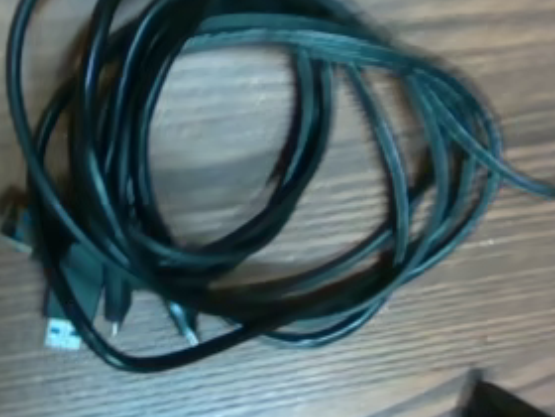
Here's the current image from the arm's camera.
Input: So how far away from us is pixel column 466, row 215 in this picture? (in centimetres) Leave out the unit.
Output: 23.3
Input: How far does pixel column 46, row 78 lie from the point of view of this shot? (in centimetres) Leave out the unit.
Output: 18.9
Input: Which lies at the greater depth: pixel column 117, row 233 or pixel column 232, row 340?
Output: pixel column 232, row 340
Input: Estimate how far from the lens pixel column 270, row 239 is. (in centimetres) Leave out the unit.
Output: 20.7
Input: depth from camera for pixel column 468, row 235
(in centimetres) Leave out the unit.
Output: 23.8
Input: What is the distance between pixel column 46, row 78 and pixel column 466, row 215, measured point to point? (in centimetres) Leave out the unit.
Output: 14.8
